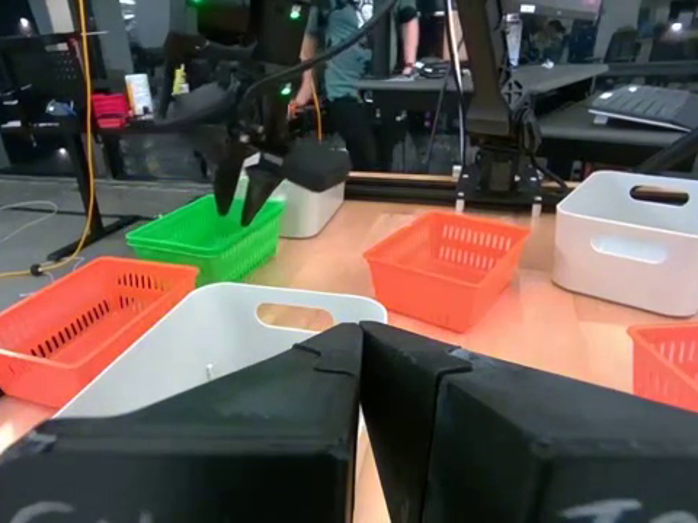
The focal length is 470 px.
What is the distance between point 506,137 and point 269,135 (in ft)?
1.382

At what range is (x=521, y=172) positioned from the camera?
71.3 cm

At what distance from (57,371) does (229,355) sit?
11.5 centimetres

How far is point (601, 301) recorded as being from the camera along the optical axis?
18.46 inches

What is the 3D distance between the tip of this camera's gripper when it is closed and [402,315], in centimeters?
34.6

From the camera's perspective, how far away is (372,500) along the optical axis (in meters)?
0.268

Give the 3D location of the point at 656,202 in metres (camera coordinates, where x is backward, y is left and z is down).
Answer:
(-0.568, -0.355, -0.068)

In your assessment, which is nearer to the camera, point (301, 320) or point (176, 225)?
point (301, 320)

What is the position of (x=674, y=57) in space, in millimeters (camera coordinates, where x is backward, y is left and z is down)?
(-2665, -1755, -1107)

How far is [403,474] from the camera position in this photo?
0.234ft

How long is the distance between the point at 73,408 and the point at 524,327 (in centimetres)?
35.9

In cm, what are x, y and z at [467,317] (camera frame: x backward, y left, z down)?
(-41.3, -10.1, 4.8)

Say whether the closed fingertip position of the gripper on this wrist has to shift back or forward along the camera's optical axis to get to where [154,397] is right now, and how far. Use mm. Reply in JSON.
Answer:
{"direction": "forward", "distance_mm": 174}

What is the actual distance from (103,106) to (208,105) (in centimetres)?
176.9

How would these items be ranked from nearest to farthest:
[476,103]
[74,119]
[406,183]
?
[476,103]
[406,183]
[74,119]

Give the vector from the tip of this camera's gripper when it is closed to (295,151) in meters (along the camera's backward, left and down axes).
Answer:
(-0.287, 0.048, -0.112)

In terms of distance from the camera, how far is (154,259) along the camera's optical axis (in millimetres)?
465

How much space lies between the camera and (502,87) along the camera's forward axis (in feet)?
2.015

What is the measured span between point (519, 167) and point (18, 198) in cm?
315.8

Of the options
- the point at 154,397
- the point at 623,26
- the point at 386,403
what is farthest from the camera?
the point at 623,26

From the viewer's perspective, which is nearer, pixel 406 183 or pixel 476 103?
pixel 476 103

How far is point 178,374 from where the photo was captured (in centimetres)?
30.4

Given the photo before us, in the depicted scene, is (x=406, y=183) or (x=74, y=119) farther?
(x=74, y=119)

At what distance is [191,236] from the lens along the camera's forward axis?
1.790 ft

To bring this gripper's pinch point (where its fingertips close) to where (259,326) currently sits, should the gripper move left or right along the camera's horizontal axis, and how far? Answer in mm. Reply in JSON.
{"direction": "left", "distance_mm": 68}

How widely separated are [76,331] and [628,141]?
82.0 centimetres

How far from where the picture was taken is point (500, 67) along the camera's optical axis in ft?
1.980
